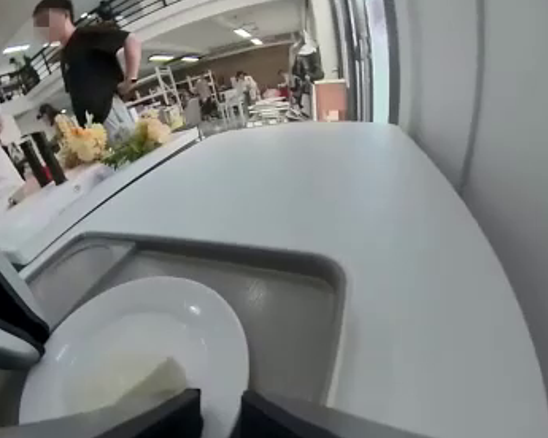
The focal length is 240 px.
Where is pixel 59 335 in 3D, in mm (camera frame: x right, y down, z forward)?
(-162, 84, 120)

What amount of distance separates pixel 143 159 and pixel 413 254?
0.646 meters

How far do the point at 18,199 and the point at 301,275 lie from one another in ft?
3.586

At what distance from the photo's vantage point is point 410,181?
14.47 inches

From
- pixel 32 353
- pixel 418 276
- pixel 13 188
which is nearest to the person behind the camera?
pixel 32 353

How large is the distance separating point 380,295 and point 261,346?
10.5 centimetres

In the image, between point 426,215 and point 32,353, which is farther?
point 426,215

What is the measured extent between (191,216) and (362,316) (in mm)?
235

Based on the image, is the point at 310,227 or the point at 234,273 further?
the point at 310,227

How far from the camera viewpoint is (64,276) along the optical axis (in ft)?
0.611

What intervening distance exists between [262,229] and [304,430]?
21.5 cm

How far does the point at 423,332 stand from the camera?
0.149 m

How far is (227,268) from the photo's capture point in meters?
0.189

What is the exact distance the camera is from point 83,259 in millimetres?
211

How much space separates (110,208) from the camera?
383 mm

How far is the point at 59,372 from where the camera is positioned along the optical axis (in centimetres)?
10.0

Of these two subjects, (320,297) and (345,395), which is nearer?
(345,395)

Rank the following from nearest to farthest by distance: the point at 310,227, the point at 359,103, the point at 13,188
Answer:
the point at 310,227 → the point at 13,188 → the point at 359,103

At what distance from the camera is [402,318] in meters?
0.160

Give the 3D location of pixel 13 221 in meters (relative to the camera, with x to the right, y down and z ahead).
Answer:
(-0.636, -0.034, 0.385)

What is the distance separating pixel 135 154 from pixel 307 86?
3.850 m

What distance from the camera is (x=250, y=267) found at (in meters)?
0.189

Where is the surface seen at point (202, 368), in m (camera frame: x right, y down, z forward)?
(-0.038, 0.085, 0.113)
